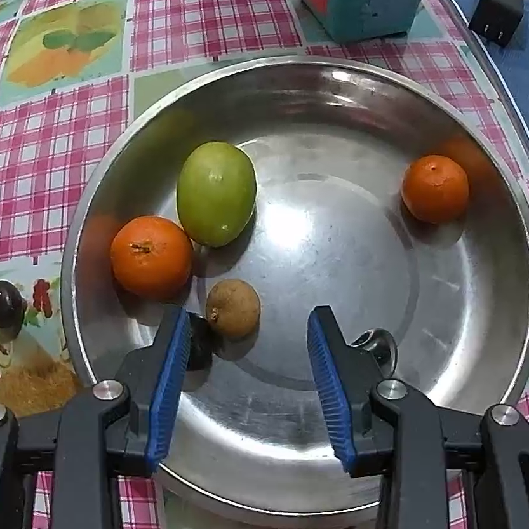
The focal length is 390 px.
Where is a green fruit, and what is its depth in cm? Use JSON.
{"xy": [216, 186], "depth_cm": 17.7}
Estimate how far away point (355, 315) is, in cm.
18.5
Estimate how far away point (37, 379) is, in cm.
18.2
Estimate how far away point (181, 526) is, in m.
0.15
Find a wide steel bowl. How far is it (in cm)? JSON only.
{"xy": [329, 134], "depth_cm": 22.0}
